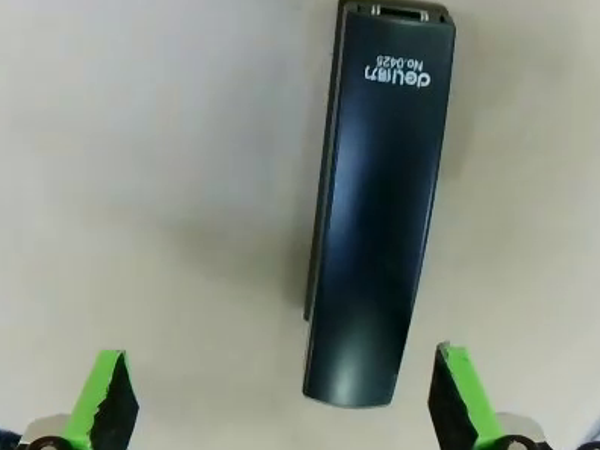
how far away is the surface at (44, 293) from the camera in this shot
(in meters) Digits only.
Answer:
0.22
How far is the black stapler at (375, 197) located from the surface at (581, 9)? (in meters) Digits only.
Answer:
0.09
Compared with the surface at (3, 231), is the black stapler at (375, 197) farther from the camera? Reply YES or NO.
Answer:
NO.
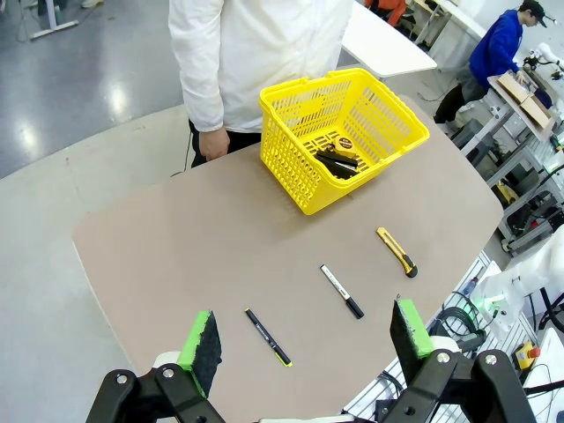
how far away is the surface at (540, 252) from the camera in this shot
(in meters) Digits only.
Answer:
0.74
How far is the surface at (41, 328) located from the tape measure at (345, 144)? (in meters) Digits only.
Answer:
1.48
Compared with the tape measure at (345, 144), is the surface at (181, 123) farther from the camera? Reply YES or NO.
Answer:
YES.
